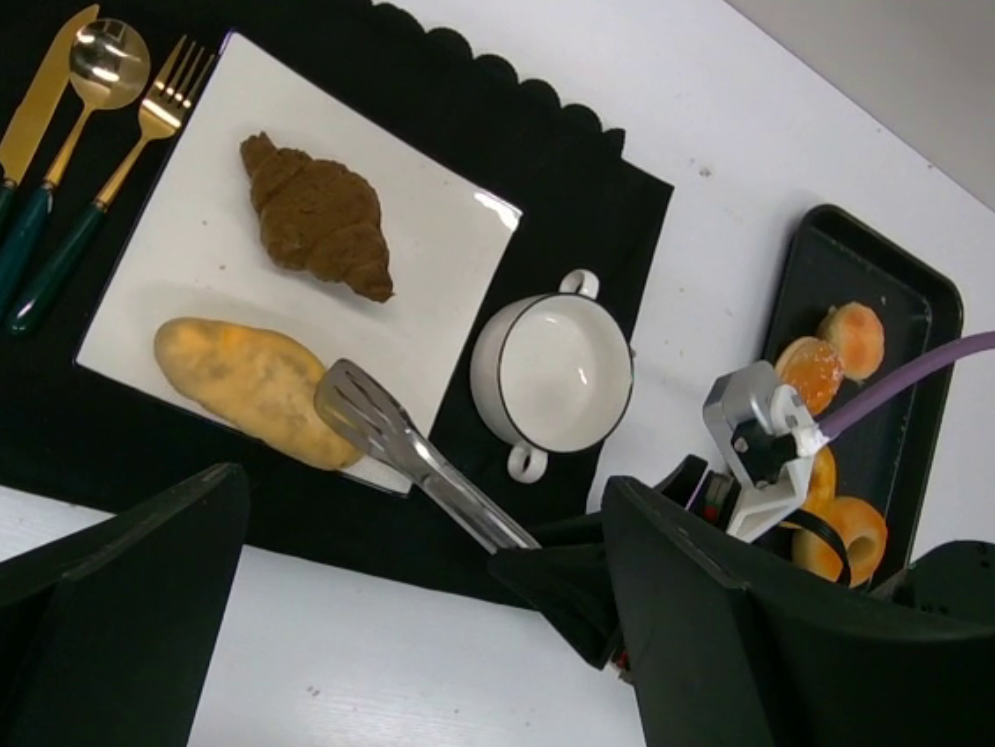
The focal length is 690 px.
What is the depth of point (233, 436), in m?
0.414
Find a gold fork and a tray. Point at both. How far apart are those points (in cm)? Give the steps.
Gold fork: at (169, 99), depth ≈ 39.5 cm
Tray: at (842, 263), depth ≈ 64.2 cm
Offset across the image ≈ 53.0 cm
Depth offset = 64.2 - 39.5 = 24.7 cm
Total distance = sqrt(offset across the image^2 + depth offset^2) = sqrt(53.0^2 + 24.7^2) = 58.5 cm
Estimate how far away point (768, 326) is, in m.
0.606
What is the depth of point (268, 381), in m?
0.388
